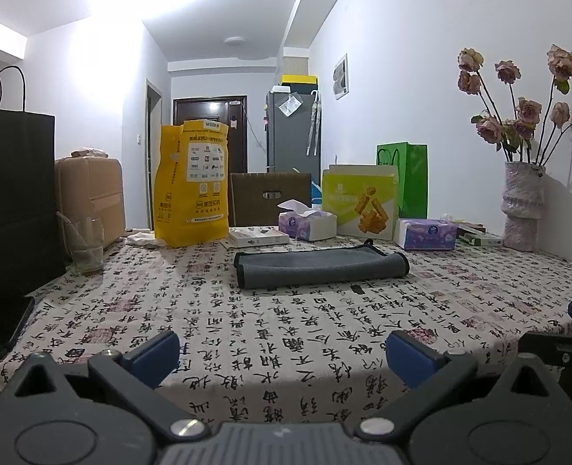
Is the surface at (475, 192) nearer to the camera than the surface at (87, 16), or the other way round? Use a full sentence.
Of the surface at (87, 16) and the surface at (475, 192), the shallower in depth is the surface at (475, 192).
Is the surface at (170, 115) nearer to the camera than the surface at (345, 74), or the other way round? Use a full sentence.
Of the surface at (345, 74) and the surface at (170, 115), the shallower in depth is the surface at (345, 74).
Is the surface at (286, 87) nearer to the camera than the surface at (270, 184), or the other way round? Use a full sentence.
Of the surface at (270, 184) and the surface at (286, 87), the shallower in depth is the surface at (270, 184).
Let me know the depth of the surface at (440, 192). Roughly is fine. Use a full sentence.
The scene depth at the surface at (440, 192) is 1.3 m.
how far is the surface at (475, 192) from the surface at (345, 74) in real life
Roughly is fine. Use a full sentence.
The vector from the surface at (345, 74) to the surface at (475, 192) has a length of 1.8 m.
how far apart the surface at (87, 16) and the surface at (286, 87)
Roughly is fine. Use a full sentence.
The surface at (87, 16) and the surface at (286, 87) are 2.4 m apart.
How distant is the surface at (270, 184) from the surface at (170, 115)? Roughly is fine. Reply in plain English.
Straight-line distance, the surface at (170, 115) to the surface at (270, 184): 3.9 m.
